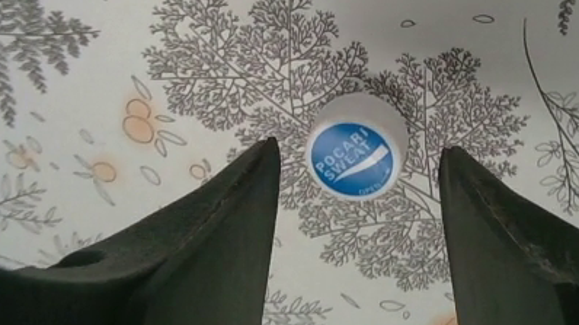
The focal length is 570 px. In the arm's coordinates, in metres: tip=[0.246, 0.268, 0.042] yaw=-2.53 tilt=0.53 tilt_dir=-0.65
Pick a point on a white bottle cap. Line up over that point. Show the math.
White bottle cap: at (351, 155)
Where the gripper would land: (367, 133)
Gap right in the image ≈ -0.005 m
Gap up in the image ≈ -0.007 m
Image right, in the arm's axes = (cos(yaw), sin(yaw)) = (cos(-2.53), sin(-2.53)) = (-0.819, -0.574)
Image up, in the arm's axes = (-sin(yaw), cos(yaw)) = (0.574, -0.819)
Move = gap right · image right + gap up · image up = -0.005 · (-0.819, -0.574) + (-0.007) · (0.574, -0.819) = (0.000, 0.009) m
New position = tip + move = (0.246, 0.268) + (0.000, 0.009) = (0.246, 0.277) m
Length of the move = √(0.000² + 0.009²) = 0.009 m
Lined up before the move (within 0.02 m)? 0.009 < 0.02, so yes
